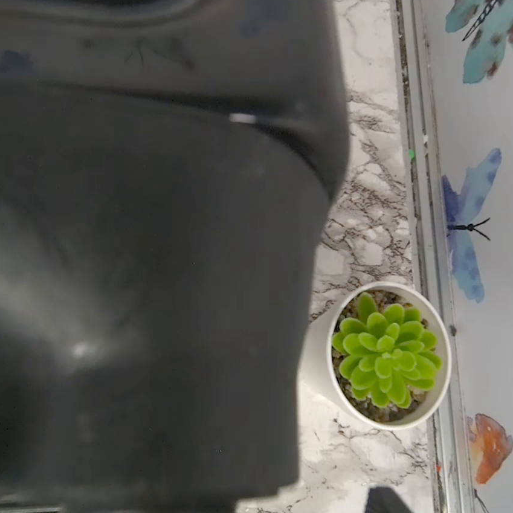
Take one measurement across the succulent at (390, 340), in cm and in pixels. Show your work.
Actual size ≈ 5.7 cm
Edge pixels: (370, 399), (402, 306)
Apparent size = √((402 - 370)² + (399 - 306)²) = 98 px
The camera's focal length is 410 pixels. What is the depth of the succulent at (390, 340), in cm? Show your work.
Distance from the camera = focal length · actual size / apparent size = 410 · 5.7 / 98 = 23.8 cm
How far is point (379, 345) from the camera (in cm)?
24.1
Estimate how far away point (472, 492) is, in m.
0.41
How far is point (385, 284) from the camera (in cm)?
27.7
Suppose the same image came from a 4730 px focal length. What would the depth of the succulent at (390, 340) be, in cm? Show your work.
Distance from the camera = focal length · actual size / apparent size = 4730 · 5.7 / 98 = 275.1 cm
